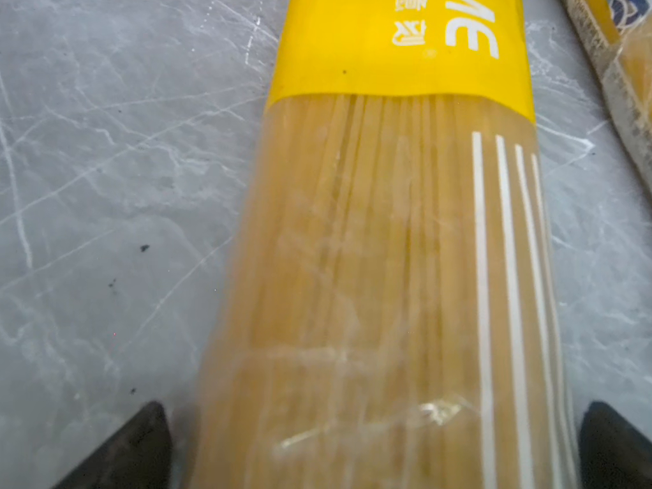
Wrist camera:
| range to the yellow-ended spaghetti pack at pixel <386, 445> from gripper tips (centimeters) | 2.8 |
